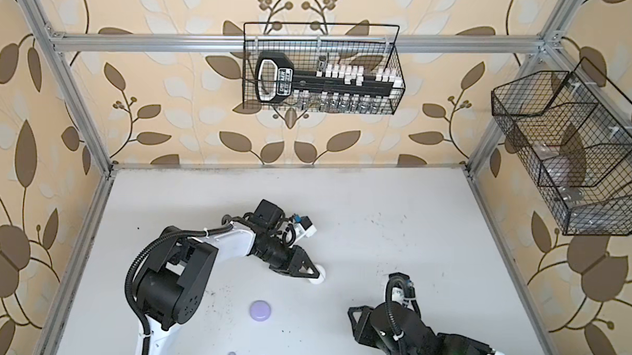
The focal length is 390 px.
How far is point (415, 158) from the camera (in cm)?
124.3
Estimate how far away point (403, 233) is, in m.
1.064
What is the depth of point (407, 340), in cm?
58.5
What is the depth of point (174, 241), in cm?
59.3
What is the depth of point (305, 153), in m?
1.231
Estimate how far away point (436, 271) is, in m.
0.989
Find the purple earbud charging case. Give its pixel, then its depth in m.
(258, 310), 0.917 m
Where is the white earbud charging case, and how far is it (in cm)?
(321, 278), 92.9 cm
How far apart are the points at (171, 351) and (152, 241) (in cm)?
21.5
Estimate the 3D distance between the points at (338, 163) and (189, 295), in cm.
81.3
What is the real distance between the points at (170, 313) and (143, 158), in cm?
79.8
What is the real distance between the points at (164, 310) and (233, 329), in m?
0.365
